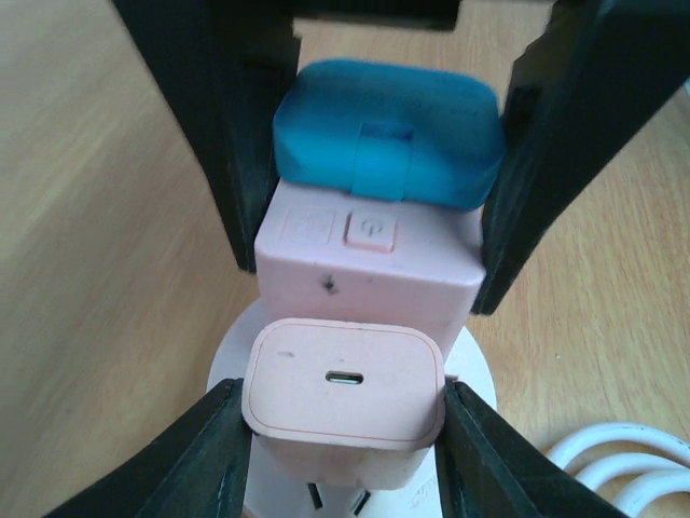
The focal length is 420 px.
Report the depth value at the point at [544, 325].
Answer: About 20.1 cm from the camera.
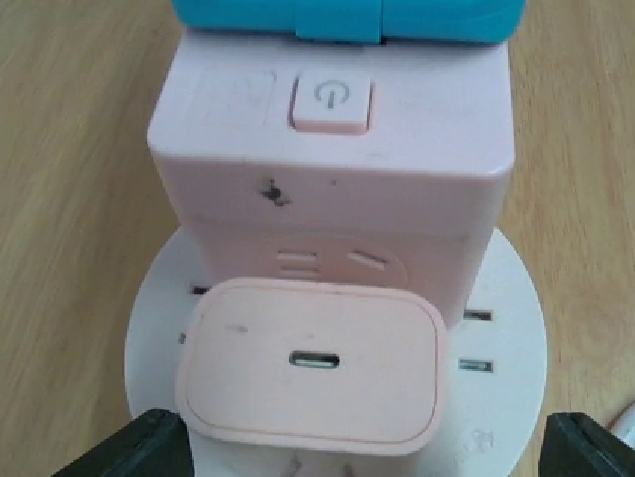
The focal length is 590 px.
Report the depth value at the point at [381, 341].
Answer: About 9.6 cm from the camera.
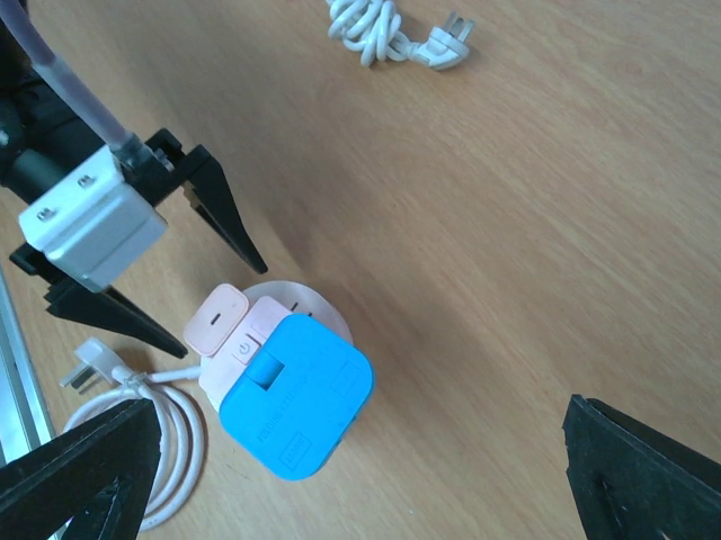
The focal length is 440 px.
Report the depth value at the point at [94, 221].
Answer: About 17.3 cm from the camera.
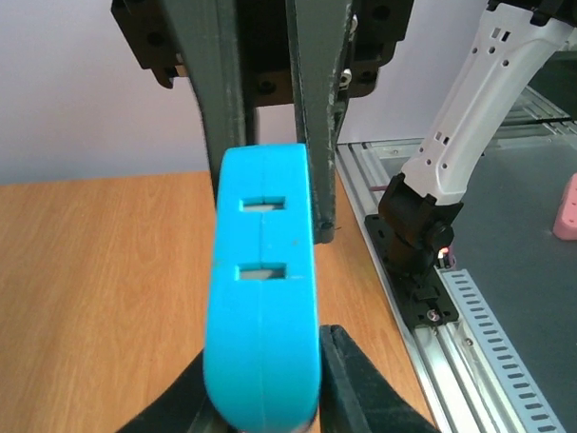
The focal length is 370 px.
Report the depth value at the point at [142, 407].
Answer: About 39.6 cm from the camera.
